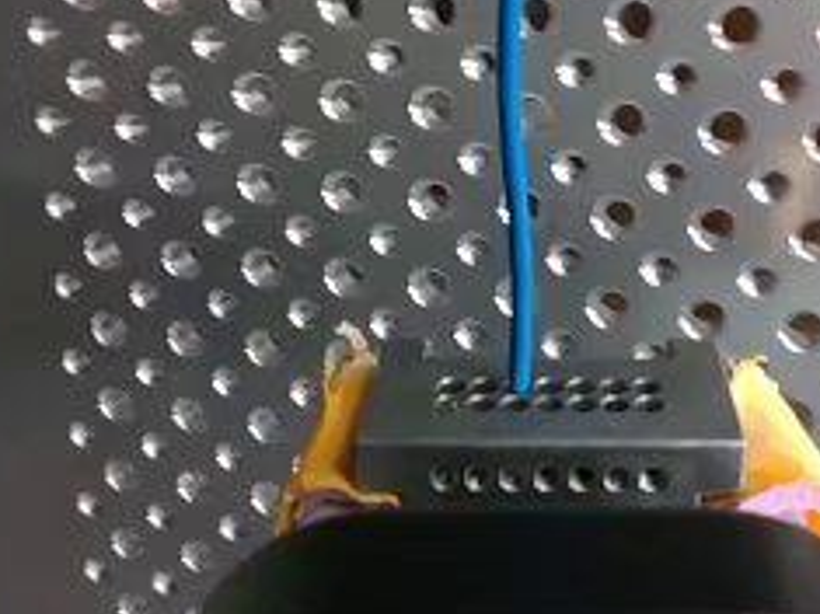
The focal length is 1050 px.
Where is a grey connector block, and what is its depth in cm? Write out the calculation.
Pixel: (622, 437)
Opposite edges: (361, 423), (738, 423)
Apparent size = 738 - 361 = 377 px
Physical size ~ 4.2 cm
Depth = focal length * physical size / apparent size = 1050 * 4.2 / 377 = 11.7 cm
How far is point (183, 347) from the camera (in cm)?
25.2
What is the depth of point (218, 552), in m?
0.268
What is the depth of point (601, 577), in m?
0.079
